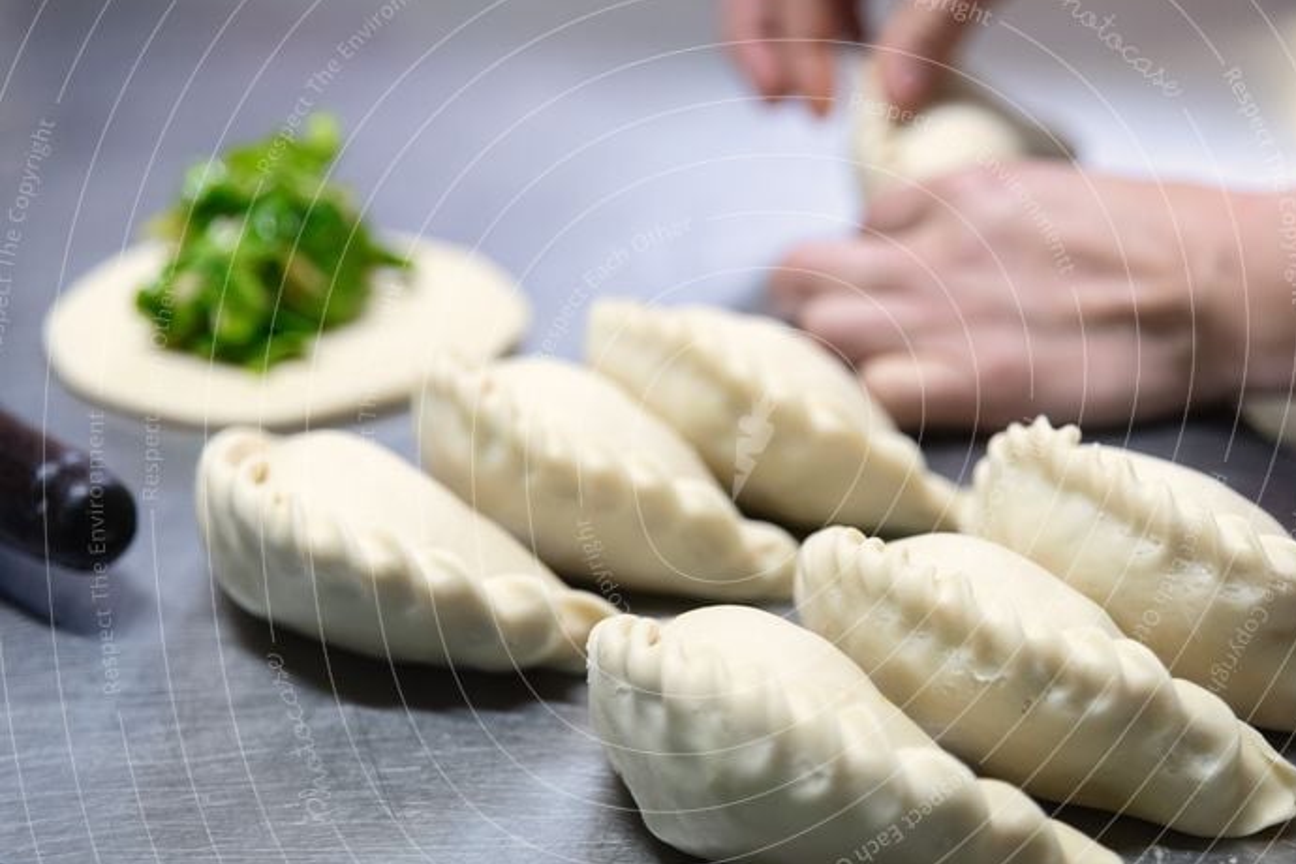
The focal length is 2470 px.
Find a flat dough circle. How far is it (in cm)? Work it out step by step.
Position in the image: (292, 387)
Edges: (55, 365), (528, 320)
Size in the image = sqrt((528 - 55)^2 + (365 - 320)^2) = 475 px
Real size: about 12.9 cm
Distance = focal length * real size / size in the image = 2470 * 12.9 / 475 = 67.1 cm
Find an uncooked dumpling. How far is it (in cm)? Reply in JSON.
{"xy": [819, 774], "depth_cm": 47.3}
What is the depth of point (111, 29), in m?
0.771
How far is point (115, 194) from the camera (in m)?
0.727
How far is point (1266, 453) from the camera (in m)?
0.581
